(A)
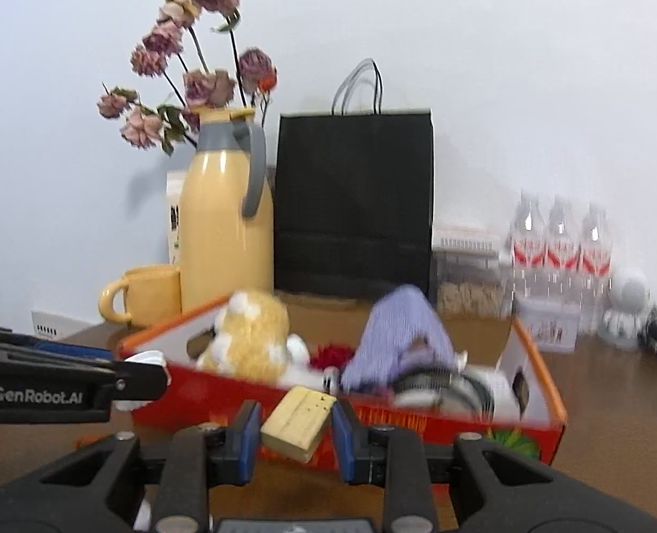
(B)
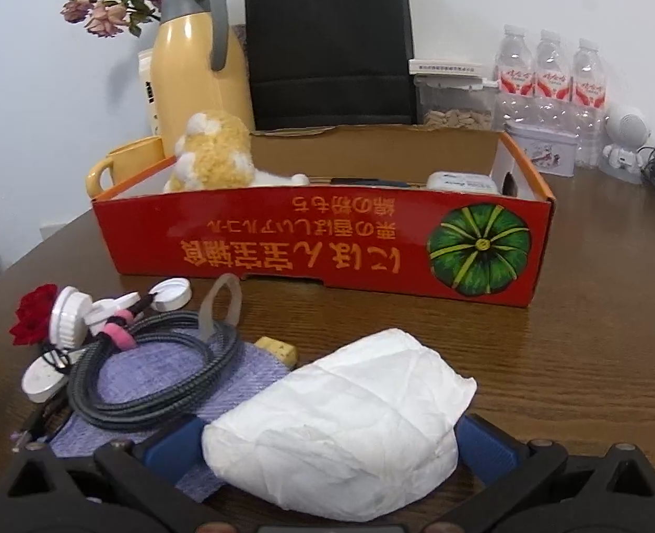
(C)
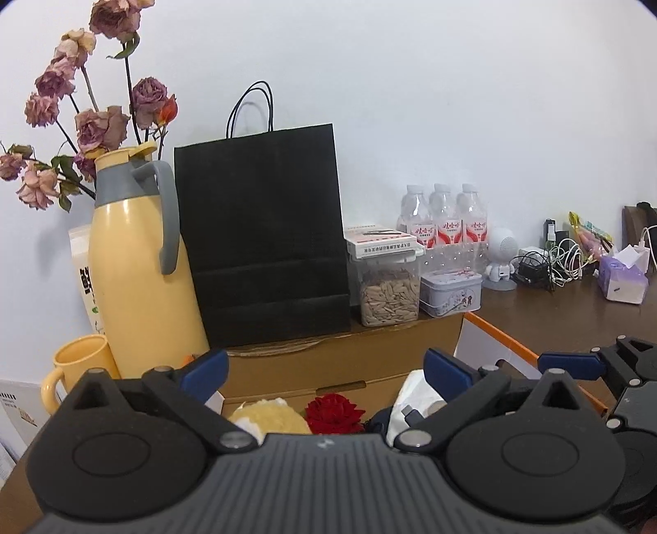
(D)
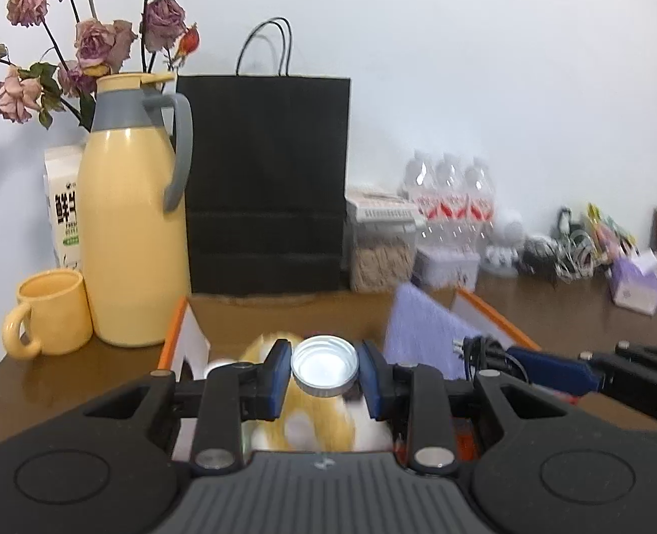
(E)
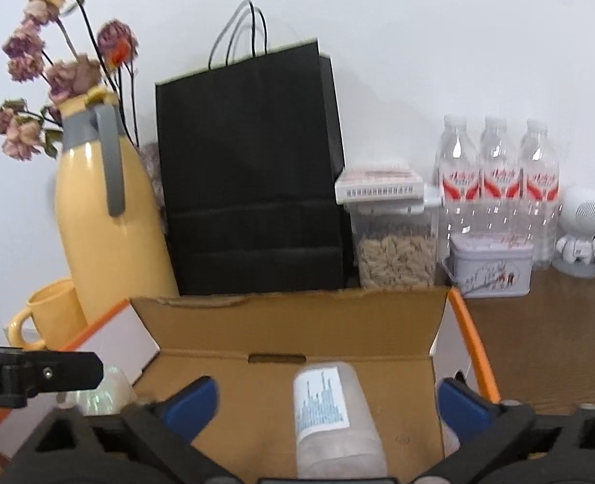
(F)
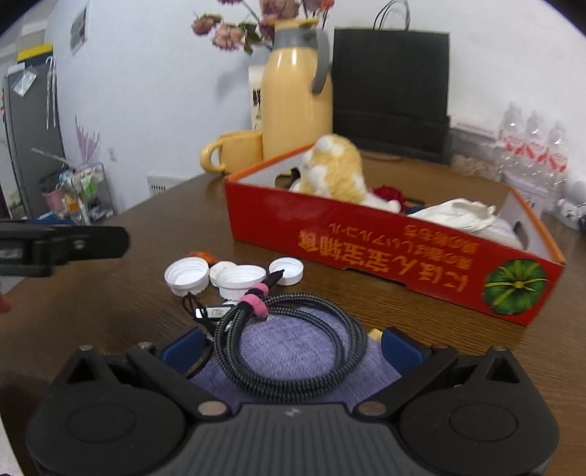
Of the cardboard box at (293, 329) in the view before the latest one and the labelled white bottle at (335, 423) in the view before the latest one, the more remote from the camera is the cardboard box.
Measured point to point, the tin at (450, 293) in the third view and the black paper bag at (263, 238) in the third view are 32.0 centimeters apart.
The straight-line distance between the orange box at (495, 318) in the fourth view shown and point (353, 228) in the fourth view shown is 25.7 centimeters.
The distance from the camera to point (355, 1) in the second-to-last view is 45.8 centimeters.
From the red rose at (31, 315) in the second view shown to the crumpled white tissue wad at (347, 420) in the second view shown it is 24.0 centimeters.
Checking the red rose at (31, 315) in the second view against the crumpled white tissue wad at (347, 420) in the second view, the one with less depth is the crumpled white tissue wad.
